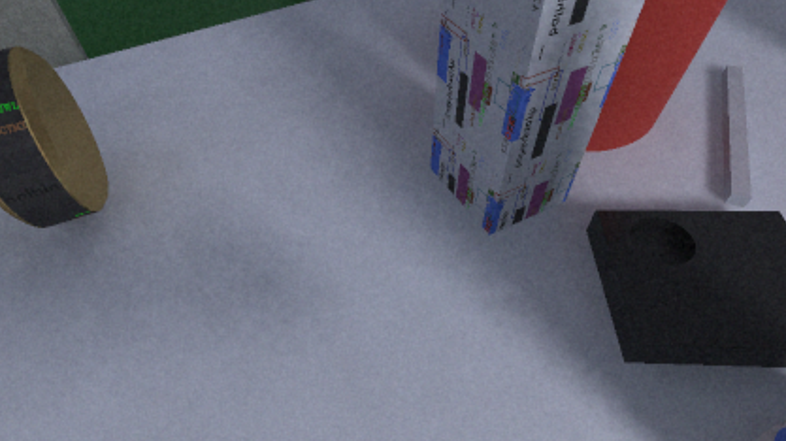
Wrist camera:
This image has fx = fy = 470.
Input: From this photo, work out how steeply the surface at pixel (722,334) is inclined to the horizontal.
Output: 0 degrees
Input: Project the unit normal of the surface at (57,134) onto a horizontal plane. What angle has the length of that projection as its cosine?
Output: 0 degrees
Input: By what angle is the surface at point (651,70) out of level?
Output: 87 degrees
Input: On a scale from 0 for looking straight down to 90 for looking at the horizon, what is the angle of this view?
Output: 42 degrees
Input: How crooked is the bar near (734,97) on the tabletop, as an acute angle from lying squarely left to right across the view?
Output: 68 degrees
